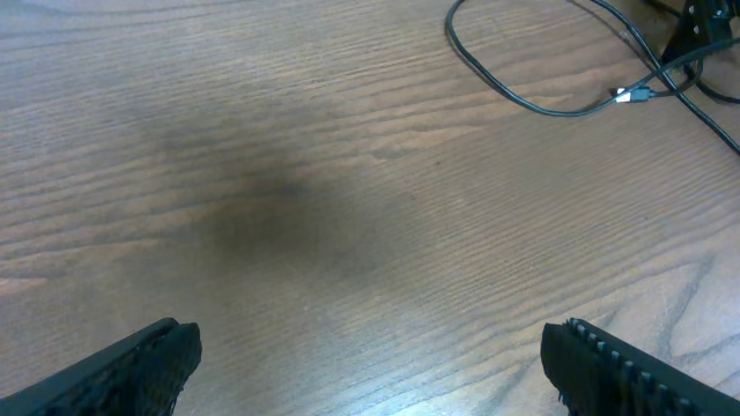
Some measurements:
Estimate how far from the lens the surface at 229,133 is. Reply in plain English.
Measured from the camera, the surface at 229,133 is 29.8 centimetres away.
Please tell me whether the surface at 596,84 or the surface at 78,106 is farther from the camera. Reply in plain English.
Out of the surface at 596,84 and the surface at 78,106, the one further from the camera is the surface at 596,84.
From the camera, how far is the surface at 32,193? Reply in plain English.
From the lens, the surface at 32,193 is about 26.2 centimetres away.
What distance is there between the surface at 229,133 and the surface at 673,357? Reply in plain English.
The surface at 229,133 and the surface at 673,357 sit about 38.4 centimetres from each other.
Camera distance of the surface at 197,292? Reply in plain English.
The z-distance from the camera to the surface at 197,292 is 25.4 centimetres.
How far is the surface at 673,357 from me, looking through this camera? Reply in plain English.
Along the camera's viewing axis, the surface at 673,357 is 28.3 centimetres out.
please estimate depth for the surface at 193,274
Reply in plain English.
Relative to the camera, the surface at 193,274 sits at a depth of 25.8 centimetres.
